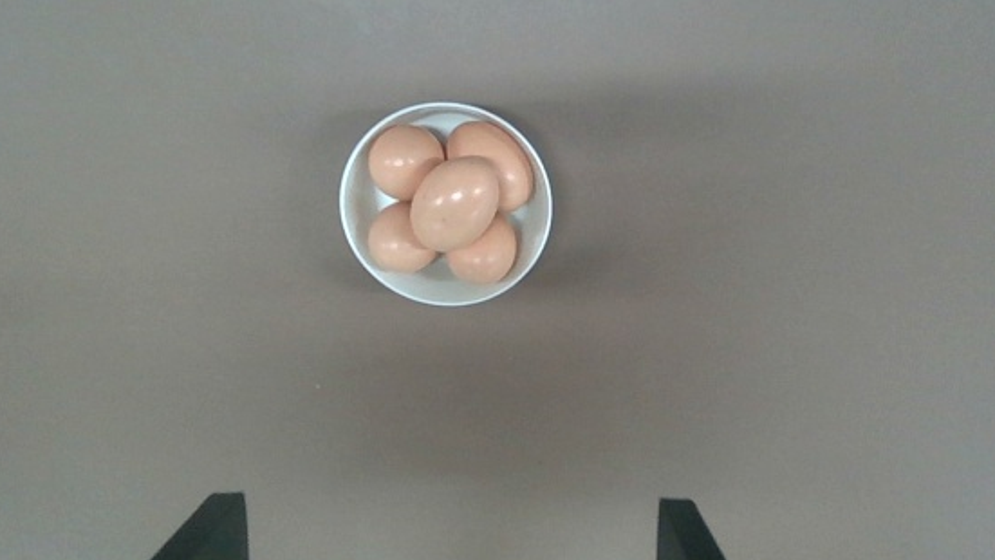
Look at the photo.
Where would the egg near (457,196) be in the camera's coordinate system (x forward, y left, z up)? Give x, y, z in metres.

(0.366, 0.024, 0.034)

